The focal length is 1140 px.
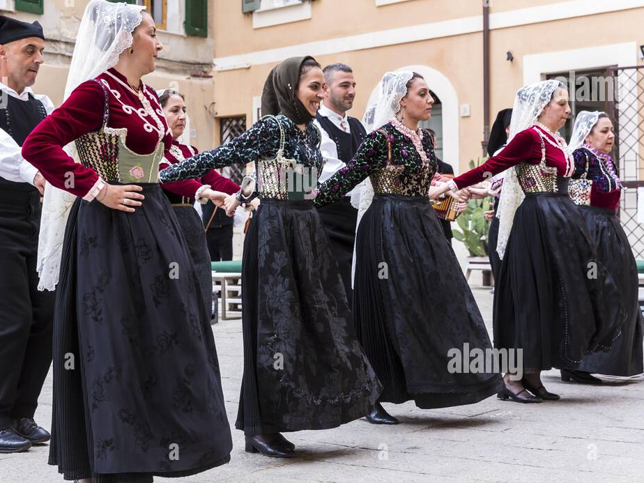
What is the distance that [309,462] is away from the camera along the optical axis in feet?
16.4

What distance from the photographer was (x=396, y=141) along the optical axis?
6.05 m

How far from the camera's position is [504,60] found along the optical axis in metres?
16.4

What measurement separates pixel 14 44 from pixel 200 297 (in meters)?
1.77

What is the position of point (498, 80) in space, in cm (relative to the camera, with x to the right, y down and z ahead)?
(255, -232, 1644)

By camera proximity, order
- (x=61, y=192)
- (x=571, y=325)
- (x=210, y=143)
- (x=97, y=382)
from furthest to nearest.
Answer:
1. (x=210, y=143)
2. (x=571, y=325)
3. (x=61, y=192)
4. (x=97, y=382)

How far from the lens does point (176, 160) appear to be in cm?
562

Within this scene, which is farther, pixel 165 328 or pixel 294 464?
pixel 294 464

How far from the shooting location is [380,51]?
1784 cm

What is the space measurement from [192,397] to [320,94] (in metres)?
1.95

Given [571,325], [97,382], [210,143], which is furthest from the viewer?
[210,143]

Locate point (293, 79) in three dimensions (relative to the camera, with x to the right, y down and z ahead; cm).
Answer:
(-13, -76, 531)

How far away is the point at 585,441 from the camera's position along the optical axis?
5.40 m

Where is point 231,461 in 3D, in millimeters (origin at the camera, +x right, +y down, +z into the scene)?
(-397, 968, 5010)

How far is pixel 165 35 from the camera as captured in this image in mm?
19641

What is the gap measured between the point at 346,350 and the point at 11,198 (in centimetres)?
169

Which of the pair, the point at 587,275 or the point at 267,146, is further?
the point at 587,275

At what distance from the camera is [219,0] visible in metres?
20.4

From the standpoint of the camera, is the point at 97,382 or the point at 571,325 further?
the point at 571,325

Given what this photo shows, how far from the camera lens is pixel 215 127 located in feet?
67.7

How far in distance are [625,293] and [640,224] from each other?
26.2 ft

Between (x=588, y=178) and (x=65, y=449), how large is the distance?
15.3 ft

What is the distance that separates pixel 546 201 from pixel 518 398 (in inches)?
47.8
